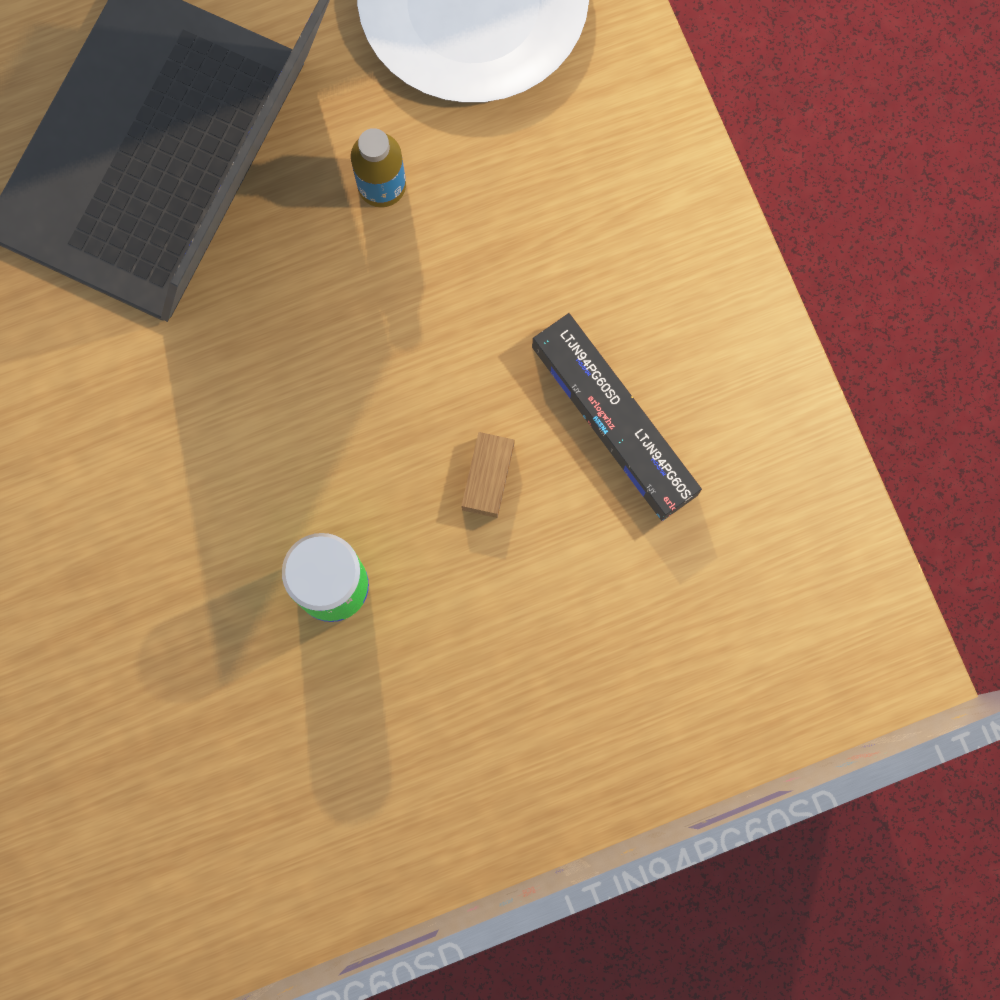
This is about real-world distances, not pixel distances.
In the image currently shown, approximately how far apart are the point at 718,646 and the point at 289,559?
1.435 feet

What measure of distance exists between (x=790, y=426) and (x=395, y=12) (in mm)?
610

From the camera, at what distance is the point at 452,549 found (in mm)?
1667

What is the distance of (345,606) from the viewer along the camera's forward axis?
157.6 centimetres

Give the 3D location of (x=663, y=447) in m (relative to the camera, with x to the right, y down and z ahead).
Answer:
(0.163, -0.052, 1.645)

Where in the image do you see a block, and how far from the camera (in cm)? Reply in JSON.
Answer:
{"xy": [488, 474], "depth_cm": 165.4}

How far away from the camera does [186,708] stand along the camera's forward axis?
163.9 cm

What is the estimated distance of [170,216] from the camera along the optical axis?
171.7 centimetres

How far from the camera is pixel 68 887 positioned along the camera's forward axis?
160.9cm

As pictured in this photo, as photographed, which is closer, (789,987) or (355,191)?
(355,191)

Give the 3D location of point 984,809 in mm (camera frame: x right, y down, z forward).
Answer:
(682, 436, 2319)

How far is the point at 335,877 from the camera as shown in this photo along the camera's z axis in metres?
1.610

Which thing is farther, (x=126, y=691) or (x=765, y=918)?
(x=765, y=918)

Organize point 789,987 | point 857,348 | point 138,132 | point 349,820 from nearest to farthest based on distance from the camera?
point 349,820
point 138,132
point 789,987
point 857,348

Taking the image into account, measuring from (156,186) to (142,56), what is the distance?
0.481 feet

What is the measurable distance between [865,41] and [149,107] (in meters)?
1.251

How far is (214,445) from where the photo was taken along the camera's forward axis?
168.7 centimetres

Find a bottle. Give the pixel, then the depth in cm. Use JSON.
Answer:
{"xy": [378, 168], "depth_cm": 164.4}

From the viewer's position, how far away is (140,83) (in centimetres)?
174.4
